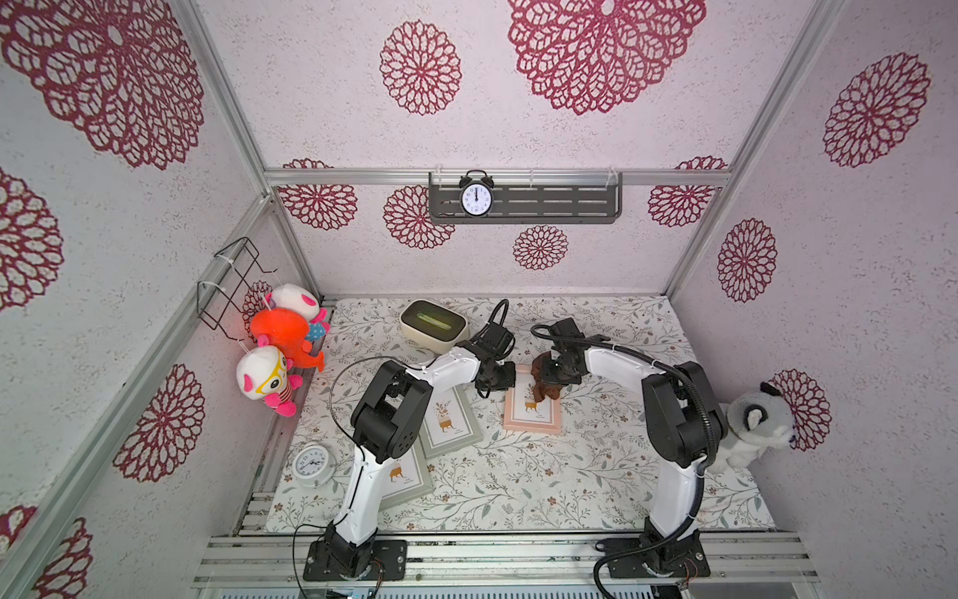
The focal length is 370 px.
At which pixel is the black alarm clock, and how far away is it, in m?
(476, 187), 0.907 m
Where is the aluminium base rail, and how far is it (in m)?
(763, 559), 0.771 m
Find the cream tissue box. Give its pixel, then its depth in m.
(424, 325), 1.079 m
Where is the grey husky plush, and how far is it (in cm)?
(764, 420), 73.9 cm
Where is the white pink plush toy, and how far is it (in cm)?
(295, 298), 95.8 cm
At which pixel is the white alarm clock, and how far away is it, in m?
(314, 464), 0.847 m
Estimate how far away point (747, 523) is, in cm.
80.6
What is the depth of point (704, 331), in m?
1.11
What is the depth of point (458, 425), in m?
0.94
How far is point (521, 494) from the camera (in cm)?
84.0
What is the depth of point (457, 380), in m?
0.69
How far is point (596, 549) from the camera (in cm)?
76.6
